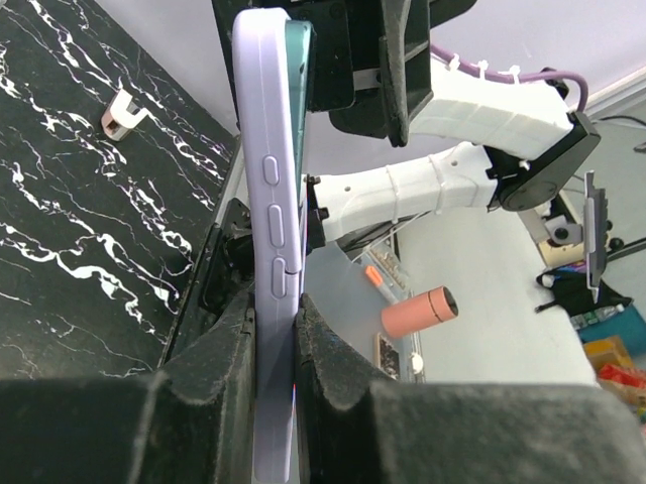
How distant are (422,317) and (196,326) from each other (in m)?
0.494

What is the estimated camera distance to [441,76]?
0.366m

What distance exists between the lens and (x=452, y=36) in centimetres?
64.8

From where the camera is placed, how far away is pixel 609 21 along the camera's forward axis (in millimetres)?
639

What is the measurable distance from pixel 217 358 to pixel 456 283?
2.748m

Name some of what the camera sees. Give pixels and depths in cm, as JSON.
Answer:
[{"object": "lilac phone case", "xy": [270, 201], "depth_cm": 10.6}]

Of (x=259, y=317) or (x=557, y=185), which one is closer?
(x=259, y=317)

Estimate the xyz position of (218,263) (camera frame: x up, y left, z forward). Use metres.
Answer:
(-0.027, 0.131, 0.535)

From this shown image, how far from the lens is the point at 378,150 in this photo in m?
0.782

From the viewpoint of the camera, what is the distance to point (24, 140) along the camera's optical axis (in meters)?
0.389

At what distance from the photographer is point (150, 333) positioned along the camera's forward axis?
415 millimetres

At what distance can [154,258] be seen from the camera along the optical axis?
1.515 feet

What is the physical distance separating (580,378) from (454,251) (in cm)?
100.4

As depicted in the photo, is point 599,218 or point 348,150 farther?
point 348,150

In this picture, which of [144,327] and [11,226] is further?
[144,327]

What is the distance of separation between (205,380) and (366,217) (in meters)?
0.435

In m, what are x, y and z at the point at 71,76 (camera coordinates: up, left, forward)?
(0.191, 0.290, 0.476)

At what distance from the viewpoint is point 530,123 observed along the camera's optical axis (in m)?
0.412
